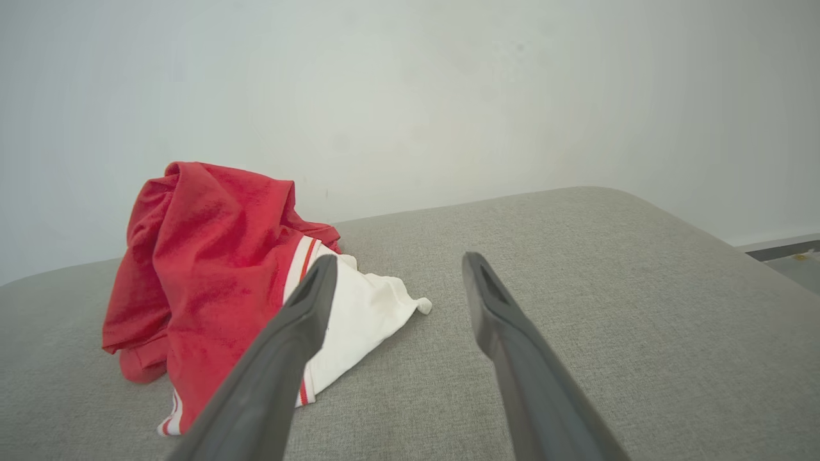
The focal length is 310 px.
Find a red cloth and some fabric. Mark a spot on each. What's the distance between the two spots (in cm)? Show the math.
Red cloth: pixel (218, 228), depth ≈ 23.9 cm
Fabric: pixel (676, 325), depth ≈ 22.6 cm
Offset across the image ≈ 35.2 cm
Depth offset = 23.9 − 22.6 = 1.3 cm
Total distance = √(offset across the image² + depth offset²) = √(35.2² + 1.3²) = 35.2 cm
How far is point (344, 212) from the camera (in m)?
0.65
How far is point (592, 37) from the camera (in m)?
0.52
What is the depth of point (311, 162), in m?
0.60
